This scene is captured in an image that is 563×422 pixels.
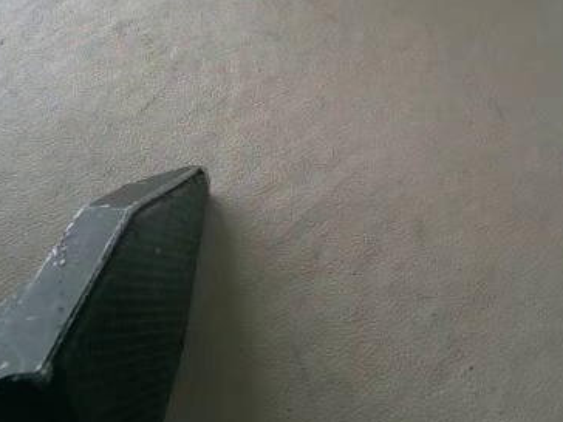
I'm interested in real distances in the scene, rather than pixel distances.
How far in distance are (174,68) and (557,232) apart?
3.05 inches

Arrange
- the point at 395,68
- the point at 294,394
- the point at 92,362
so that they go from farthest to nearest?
the point at 395,68
the point at 294,394
the point at 92,362

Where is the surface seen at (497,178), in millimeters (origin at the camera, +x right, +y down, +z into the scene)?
(40, -6, 109)

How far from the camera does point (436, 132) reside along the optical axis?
0.372 feet

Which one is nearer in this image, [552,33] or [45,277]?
[45,277]

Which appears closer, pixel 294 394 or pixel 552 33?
pixel 294 394

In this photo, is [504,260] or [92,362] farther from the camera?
[504,260]

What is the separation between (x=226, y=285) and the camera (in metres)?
0.10

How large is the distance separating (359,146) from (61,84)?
0.183ft

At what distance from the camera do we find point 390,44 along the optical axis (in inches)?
4.87

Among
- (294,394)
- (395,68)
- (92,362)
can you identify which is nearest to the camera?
(92,362)

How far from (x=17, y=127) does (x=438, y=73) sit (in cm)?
7.9

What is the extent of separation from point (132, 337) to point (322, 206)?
0.04 meters

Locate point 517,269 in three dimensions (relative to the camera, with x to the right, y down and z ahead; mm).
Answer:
(40, 10, 100)

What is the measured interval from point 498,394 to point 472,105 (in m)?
0.06

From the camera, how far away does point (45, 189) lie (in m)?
0.10

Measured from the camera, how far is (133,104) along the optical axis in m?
0.11

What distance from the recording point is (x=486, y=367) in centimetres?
9.3

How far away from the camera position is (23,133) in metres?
0.11

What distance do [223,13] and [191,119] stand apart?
2.8 cm

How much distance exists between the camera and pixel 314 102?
0.380ft

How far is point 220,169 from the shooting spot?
0.357ft

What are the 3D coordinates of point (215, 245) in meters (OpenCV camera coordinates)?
(-0.010, 0.005, 0.102)
